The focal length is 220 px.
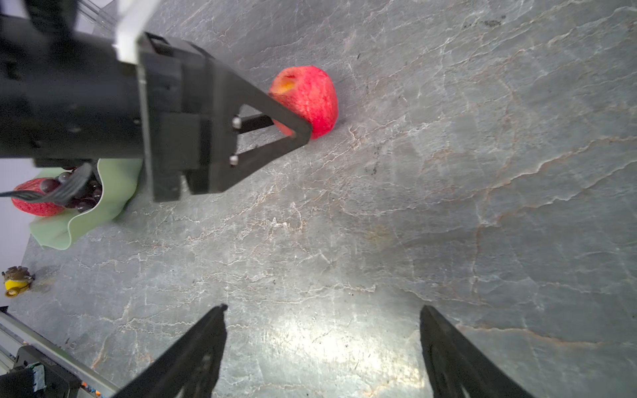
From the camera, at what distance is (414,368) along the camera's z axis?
0.15m

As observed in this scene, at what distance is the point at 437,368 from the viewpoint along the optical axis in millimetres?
82

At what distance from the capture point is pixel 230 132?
0.12 meters

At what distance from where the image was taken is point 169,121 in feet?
0.33

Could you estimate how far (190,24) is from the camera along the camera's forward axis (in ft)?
1.23

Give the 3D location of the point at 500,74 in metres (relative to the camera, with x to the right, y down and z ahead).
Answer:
(0.135, -0.083, 0.168)

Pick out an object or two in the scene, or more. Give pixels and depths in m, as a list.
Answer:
- wavy green bowl [86,213]: 0.263 m
- grey table [465,206]: 0.160 m

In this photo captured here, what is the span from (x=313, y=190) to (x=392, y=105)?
100 millimetres

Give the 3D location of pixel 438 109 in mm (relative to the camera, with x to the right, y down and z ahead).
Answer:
(95, -62, 181)

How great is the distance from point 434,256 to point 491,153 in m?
0.08

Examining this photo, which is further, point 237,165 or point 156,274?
point 156,274

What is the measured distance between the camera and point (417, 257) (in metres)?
0.17

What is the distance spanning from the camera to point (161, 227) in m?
0.30

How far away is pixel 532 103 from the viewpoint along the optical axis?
0.16 metres

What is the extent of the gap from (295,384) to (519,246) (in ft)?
0.63

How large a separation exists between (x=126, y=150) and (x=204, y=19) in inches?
14.06

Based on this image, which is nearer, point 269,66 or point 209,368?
point 209,368

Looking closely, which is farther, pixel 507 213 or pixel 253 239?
pixel 253 239
